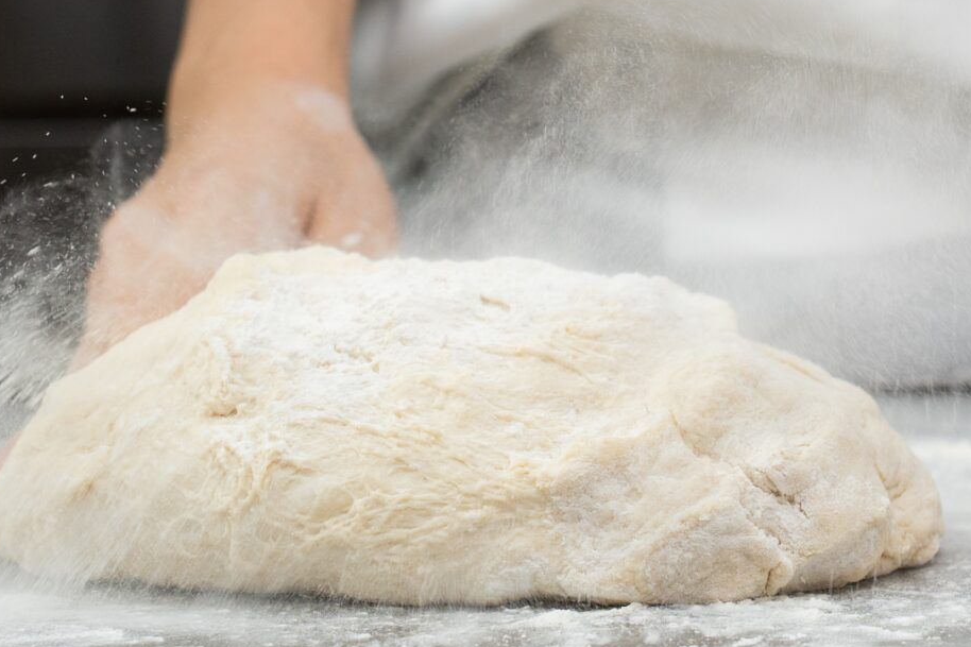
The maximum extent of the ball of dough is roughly 26.9 centimeters.
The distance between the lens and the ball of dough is 93.1 centimeters.
